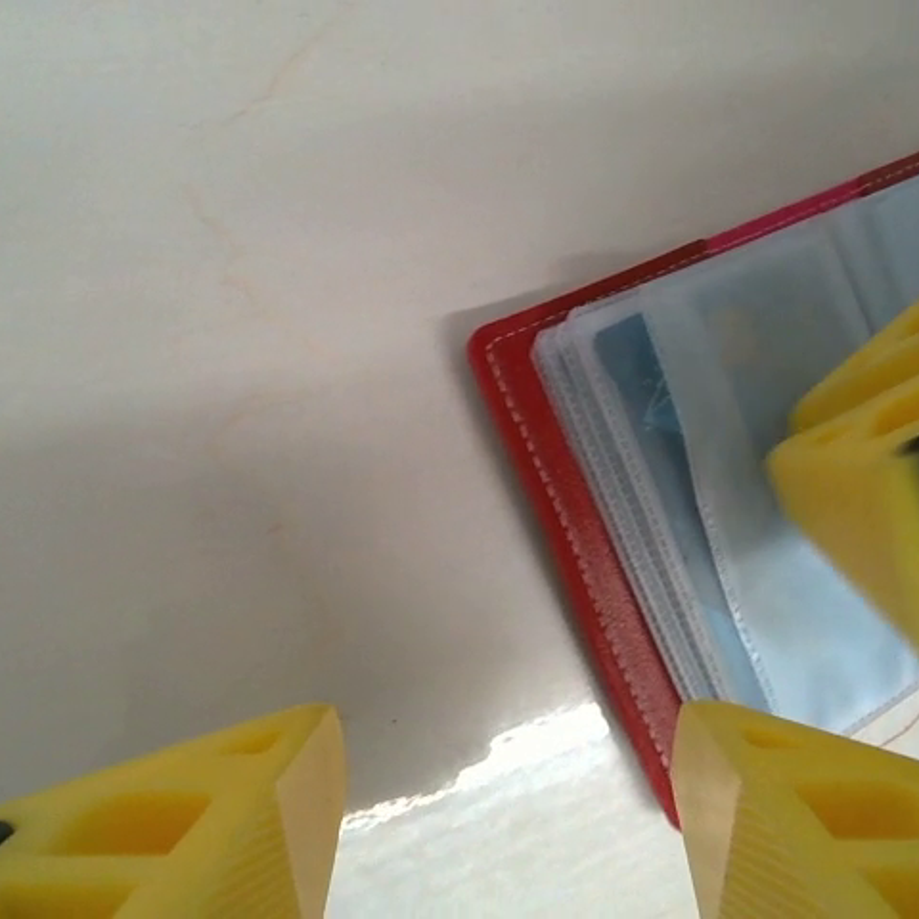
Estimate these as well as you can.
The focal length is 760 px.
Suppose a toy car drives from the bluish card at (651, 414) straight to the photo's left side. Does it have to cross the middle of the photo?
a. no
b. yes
b.
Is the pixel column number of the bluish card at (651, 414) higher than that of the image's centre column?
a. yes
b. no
a.
